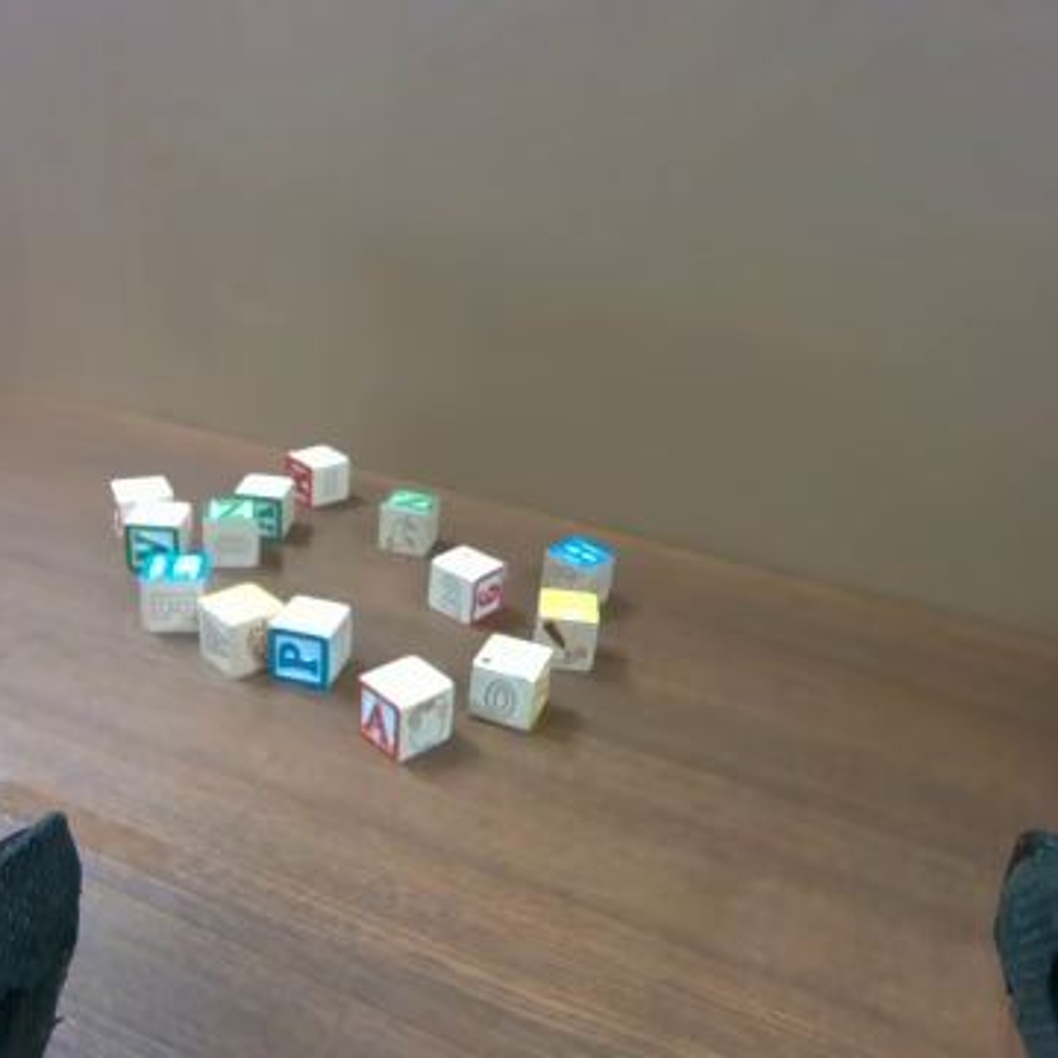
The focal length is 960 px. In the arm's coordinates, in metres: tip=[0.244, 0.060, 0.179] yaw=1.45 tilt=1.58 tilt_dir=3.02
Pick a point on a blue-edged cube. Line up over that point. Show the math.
Blue-edged cube: at (174, 577)
Spot straight below the gripper: below the image
Error right in the image ≈ -0.162 m
Error up in the image ≈ 0.341 m
Image right, in the arm's axes = (cos(yaw), sin(yaw)) = (cos(1.45), sin(1.45)) = (0.121, 0.993)
Image up, in the arm's axes = (-sin(yaw), cos(yaw)) = (-0.993, 0.121)
Move = error right × image right + error up × image up = -0.162 × (0.121, 0.993) + 0.341 × (-0.993, 0.121) = (-0.358, -0.120) m
Target = tip + move = (0.244, 0.060) + (-0.358, -0.120) = (-0.114, -0.060) m
Length of the move = √((-0.358)² + (-0.120)²) = 0.378 m
Lined up already (within 0.02 m)? 0.378 ≥ 0.02, so no
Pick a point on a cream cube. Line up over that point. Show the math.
Cream cube: at (512, 659)
Spot straight below the gripper: below the image
Error right in the image ≈ 0.006 m
Error up in the image ≈ 0.295 m
Image right, in the arm's axes = (cos(yaw), sin(yaw)) = (cos(1.45), sin(1.45)) = (0.121, 0.993)
Image up, in the arm's axes = (-sin(yaw), cos(yaw)) = (-0.993, 0.121)
Move = error right × image right + error up × image up = 0.006 × (0.121, 0.993) + 0.295 × (-0.993, 0.121) = (-0.292, 0.042) m
Target = tip + move = (0.244, 0.060) + (-0.292, 0.042) = (-0.048, 0.102) m
Length of the move = √((-0.292)² + 0.042²) = 0.295 m
Lined up already (within 0.02 m)? 0.295 ≥ 0.02, so no
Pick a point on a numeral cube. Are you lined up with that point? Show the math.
Numeral cube: at (404, 689)
Spot straight below the gripper: below the image
Error right in the image ≈ -0.039 m
Error up in the image ≈ 0.266 m
Image right, in the arm's axes = (cos(yaw), sin(yaw)) = (cos(1.45), sin(1.45)) = (0.121, 0.993)
Image up, in the arm's axes = (-sin(yaw), cos(yaw)) = (-0.993, 0.121)
Move = error right × image right + error up × image up = -0.039 × (0.121, 0.993) + 0.266 × (-0.993, 0.121) = (-0.269, -0.007) m
Target = tip + move = (0.244, 0.060) + (-0.269, -0.007) = (-0.025, 0.053) m
Length of the move = √((-0.269)² + (-0.007)²) = 0.269 m
Lined up (within 0.02 m)? 0.269 ≥ 0.02, so no
